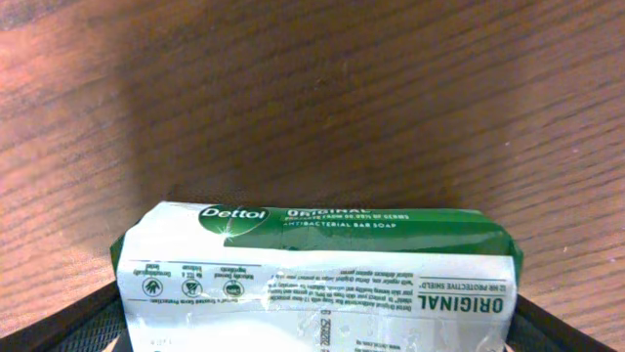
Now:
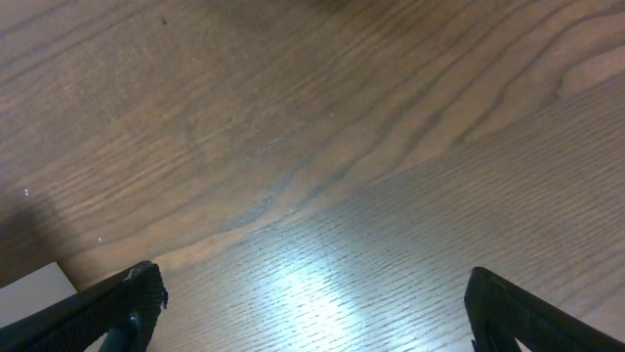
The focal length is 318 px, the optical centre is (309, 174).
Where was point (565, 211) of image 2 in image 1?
out of view
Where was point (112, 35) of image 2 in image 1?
out of view
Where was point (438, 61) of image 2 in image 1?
out of view
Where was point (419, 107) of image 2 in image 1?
out of view
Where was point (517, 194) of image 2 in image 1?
out of view
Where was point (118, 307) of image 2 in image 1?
on the gripper
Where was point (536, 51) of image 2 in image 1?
out of view
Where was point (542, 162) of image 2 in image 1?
out of view
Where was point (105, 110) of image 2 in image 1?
out of view
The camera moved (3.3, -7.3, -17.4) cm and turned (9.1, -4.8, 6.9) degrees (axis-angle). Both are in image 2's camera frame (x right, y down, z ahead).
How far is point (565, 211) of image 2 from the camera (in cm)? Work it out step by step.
Same point in image 1: out of view, so can't triangulate
Depth by eye: about 23.3 cm
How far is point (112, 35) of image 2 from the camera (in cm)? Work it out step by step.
Same point in image 1: out of view, so can't triangulate
Depth by eye: about 23.6 cm
